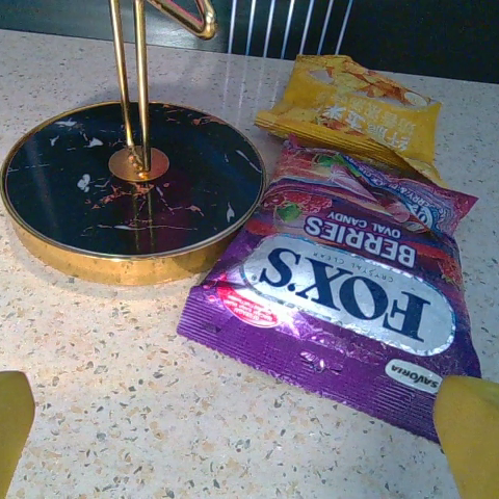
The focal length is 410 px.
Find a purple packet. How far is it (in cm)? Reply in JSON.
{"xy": [336, 291], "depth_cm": 18.0}
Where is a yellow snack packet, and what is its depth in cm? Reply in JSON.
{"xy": [341, 106], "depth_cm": 31.0}
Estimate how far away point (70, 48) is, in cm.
39.4
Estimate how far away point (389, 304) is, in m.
0.177
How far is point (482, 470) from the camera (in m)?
0.077
